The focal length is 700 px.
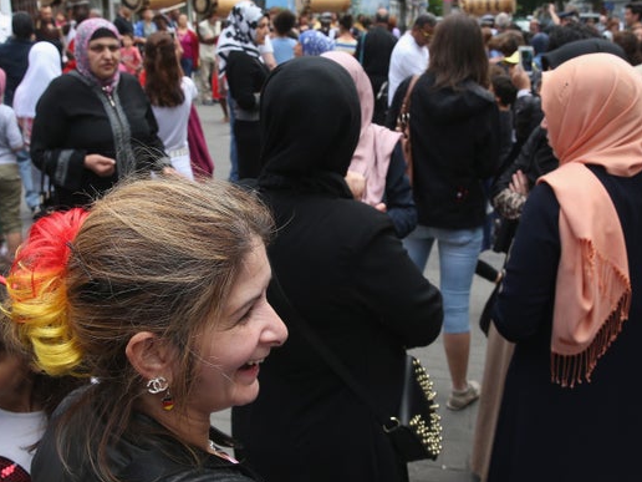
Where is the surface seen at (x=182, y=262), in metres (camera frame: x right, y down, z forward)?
(-0.22, 0.03, 1.09)

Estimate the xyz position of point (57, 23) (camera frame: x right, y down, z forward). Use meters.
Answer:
(-5.04, -4.17, 13.26)

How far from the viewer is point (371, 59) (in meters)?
8.42

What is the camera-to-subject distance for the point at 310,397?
197cm

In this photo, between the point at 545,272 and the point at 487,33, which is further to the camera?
the point at 487,33

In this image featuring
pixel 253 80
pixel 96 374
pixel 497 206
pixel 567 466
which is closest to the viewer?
pixel 96 374

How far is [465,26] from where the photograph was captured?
3572 mm

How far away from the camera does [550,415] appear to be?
2.27 m

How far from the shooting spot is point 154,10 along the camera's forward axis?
18.0 m

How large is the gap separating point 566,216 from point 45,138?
107 inches

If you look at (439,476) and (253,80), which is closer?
(439,476)

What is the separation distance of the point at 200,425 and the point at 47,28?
9491 millimetres

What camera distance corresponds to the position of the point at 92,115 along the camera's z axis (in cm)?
364

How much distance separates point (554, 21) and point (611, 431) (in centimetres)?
1384

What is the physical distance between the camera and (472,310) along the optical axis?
5.22m

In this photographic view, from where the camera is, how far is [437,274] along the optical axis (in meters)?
5.82

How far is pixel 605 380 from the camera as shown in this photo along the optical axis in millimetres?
2199

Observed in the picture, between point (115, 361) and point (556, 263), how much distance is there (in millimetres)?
1433

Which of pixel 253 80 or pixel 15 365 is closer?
pixel 15 365

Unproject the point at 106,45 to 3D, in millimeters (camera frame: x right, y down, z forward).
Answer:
(-1122, -1021, 3622)

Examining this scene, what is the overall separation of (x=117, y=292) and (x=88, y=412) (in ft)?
0.70

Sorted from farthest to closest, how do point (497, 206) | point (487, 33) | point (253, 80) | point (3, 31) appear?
point (3, 31) → point (487, 33) → point (253, 80) → point (497, 206)

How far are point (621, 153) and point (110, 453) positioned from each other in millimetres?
1713
